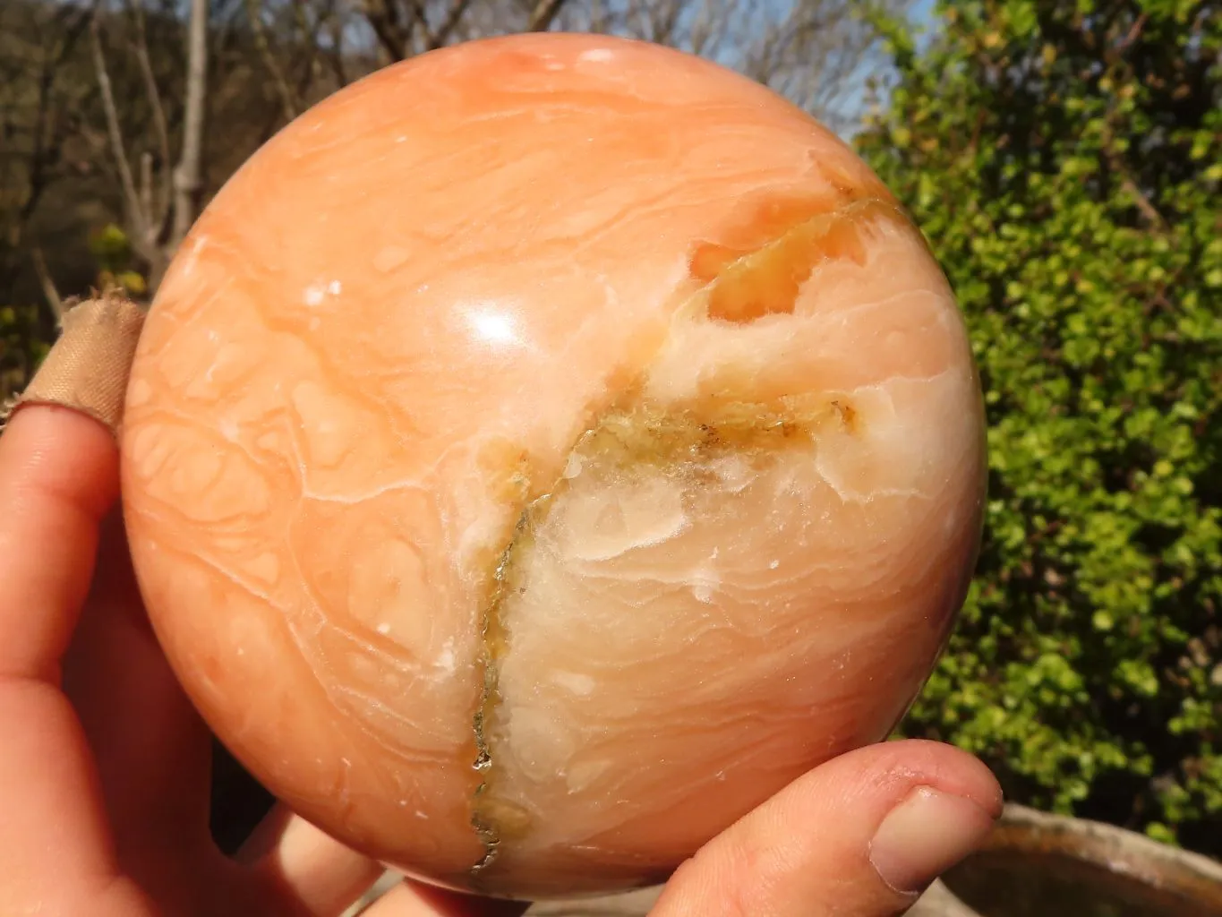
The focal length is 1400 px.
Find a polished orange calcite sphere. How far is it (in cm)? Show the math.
Position in the image: (550, 462)
Opposite edges: (196, 701), (904, 224)
Apparent size = sqrt((904 - 196)^2 + (701 - 224)^2) = 854 px
Actual size ≈ 10.4 cm
Depth = focal length * actual size / apparent size = 1400 * 10.4 / 854 = 17.0 cm
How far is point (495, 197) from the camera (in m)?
0.17
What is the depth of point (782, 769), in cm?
17.5
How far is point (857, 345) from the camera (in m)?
0.17
